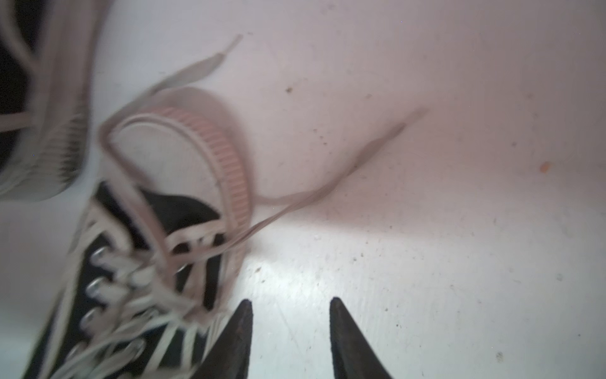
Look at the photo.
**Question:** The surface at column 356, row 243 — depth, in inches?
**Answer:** 6.3

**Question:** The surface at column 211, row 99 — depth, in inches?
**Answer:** 5.9

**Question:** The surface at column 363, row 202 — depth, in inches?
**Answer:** 6.1

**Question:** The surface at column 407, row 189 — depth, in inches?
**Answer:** 6.1

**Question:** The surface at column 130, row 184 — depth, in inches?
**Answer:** 4.7

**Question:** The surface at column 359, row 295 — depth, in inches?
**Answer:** 6.5

